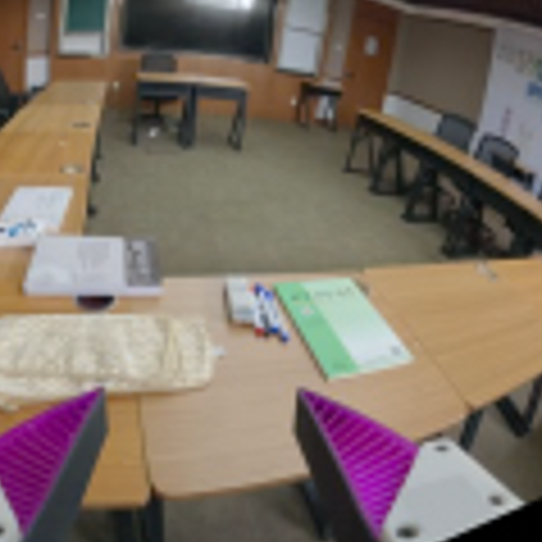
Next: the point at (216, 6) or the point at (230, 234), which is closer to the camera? Pretty sure it's the point at (230, 234).
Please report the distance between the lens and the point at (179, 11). Depth: 15.1 feet.
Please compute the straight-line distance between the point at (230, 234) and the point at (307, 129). The distance is about 13.5 feet.
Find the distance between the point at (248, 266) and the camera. 7.9 feet or so.
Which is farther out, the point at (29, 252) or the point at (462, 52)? The point at (462, 52) is deeper.
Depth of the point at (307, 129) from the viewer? Estimated at 20.1 feet.
